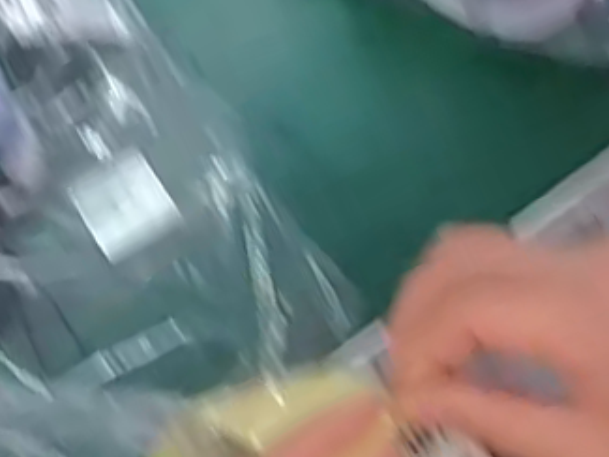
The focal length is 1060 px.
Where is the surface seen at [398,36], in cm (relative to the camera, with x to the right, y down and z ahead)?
(4.3, -8.9, 50.4)

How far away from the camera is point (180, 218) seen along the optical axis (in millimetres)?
455

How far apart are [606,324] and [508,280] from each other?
30mm

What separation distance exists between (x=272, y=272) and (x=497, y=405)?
0.296 feet

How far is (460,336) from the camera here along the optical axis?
32.7cm

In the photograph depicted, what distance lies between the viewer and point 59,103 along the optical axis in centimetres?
43.6

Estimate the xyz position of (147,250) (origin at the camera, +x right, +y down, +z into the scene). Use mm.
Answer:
(-68, 9, 451)

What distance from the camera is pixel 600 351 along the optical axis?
12.24 inches

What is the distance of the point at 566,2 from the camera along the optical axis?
0.464 meters

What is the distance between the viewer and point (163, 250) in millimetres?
452

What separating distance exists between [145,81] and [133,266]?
0.082 metres

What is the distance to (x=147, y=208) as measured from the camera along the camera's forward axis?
45.4 centimetres

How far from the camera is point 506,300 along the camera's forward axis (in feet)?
1.048

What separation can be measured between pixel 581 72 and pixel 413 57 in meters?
0.075

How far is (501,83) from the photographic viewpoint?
0.502 meters

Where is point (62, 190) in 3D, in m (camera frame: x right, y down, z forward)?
(-0.104, -0.017, 0.448)

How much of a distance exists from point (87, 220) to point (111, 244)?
0.015m
